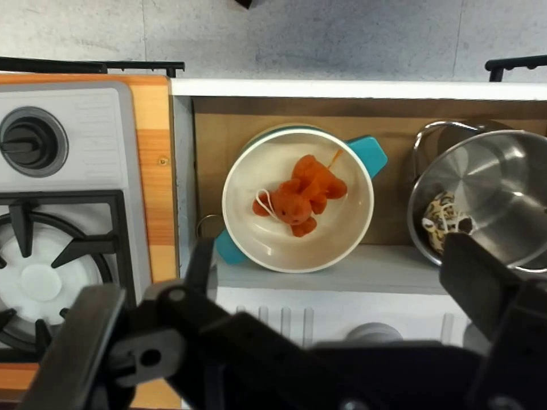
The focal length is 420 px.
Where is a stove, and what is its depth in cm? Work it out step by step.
Position in the image: (35, 285)
Edge pixels: (17, 85), (25, 361)
Size in the image = √((25 − 17)² + (361 − 85)²) = 276 px
Physical size ≈ 21.6 cm
Depth = focal length × physical size ÷ size in the image = 420 × 21.6 ÷ 276 = 32.9 cm
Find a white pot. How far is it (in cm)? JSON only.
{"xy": [342, 236], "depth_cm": 35.6}
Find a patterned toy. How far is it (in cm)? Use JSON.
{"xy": [441, 218], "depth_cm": 35.8}
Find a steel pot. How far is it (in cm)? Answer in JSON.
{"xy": [518, 171], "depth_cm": 35.0}
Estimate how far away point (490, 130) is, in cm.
33.8
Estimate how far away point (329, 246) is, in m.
0.36
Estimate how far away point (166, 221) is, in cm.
32.4
